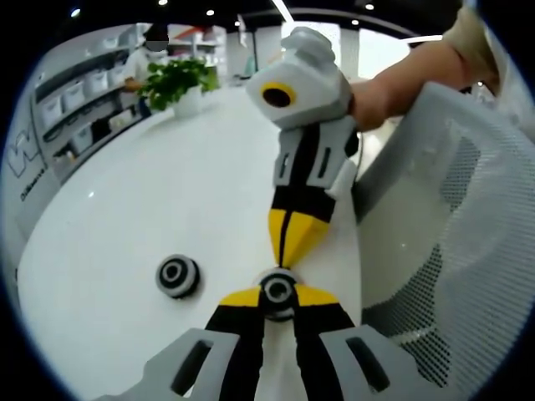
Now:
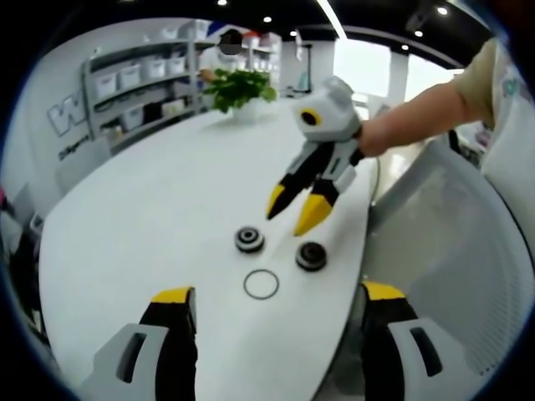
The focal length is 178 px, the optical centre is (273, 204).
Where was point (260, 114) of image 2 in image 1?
[203, 105]
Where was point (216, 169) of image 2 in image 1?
[148, 176]
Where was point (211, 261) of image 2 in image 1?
[142, 314]
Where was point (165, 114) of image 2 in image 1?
[113, 128]
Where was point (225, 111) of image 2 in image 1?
[163, 109]
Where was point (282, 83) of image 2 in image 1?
[230, 73]
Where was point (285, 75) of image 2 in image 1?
[232, 66]
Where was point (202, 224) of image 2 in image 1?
[128, 258]
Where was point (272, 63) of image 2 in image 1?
[218, 56]
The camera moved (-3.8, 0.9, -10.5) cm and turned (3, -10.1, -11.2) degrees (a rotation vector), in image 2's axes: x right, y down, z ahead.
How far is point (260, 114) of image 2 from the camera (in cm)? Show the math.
Match in image 1: (203, 105)
Lens distortion: too large to triangulate
Depth ~ 98.3 cm
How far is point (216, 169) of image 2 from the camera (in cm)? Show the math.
Match in image 1: (148, 176)
Lens distortion: too large to triangulate
Depth ~ 44.5 cm
